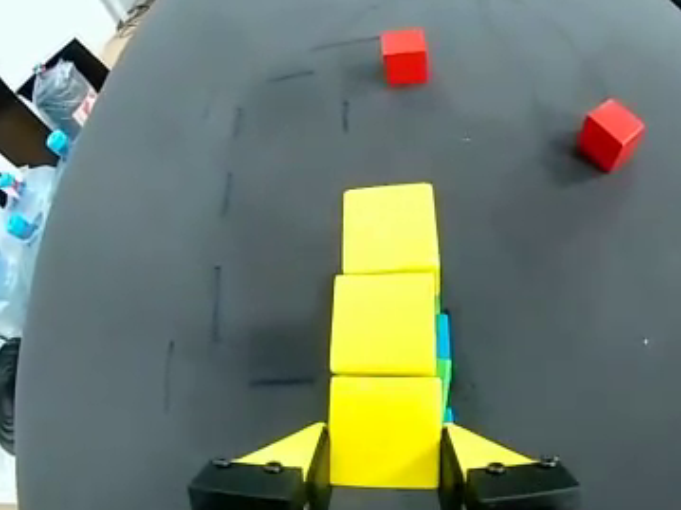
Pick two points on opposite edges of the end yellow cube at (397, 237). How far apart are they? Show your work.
True size ≈ 3.0 cm
Opposite edges: (344, 237), (437, 237)
Size in the image = 437 - 344 = 93 px
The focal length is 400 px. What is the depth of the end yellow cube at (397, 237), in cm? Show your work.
Distance = focal length × true size / size in the image = 400 × 3.0 / 93 = 12.9 cm
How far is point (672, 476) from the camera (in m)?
0.15
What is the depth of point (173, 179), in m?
0.27
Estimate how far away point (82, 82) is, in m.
1.30
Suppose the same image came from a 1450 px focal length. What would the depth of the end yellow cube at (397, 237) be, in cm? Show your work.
Distance = focal length × true size / size in the image = 1450 × 3.0 / 93 = 46.8 cm
